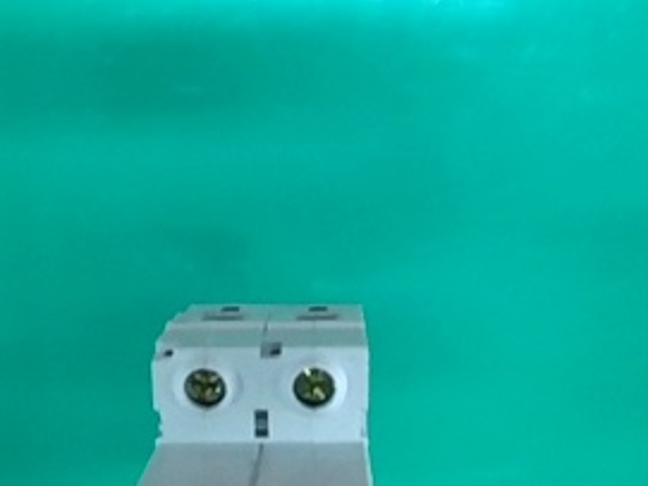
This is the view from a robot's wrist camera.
Input: What is the distance between the camera and the circuit breaker seen at (257, 484) in inches? Reply in plain English.
Output: Somewhere near 5.5 inches.
Input: How far does the camera sit from the surface at (271, 99) in inches? Reply in plain English.
Output: Estimated at 11.4 inches.
Input: Depth of the surface at (10, 389) from the viewer in inches? Reply in plain English.
Output: Somewhere near 12.3 inches.
Input: please estimate depth for the surface at (123, 326)
(in inches) Reply in plain English.
Output: Depth: 12.2 inches.
Input: How long would a straight line from the surface at (355, 190) to the circuit breaker seen at (257, 484) be in inches? Reply in plain English.
Output: My estimate is 6.7 inches.
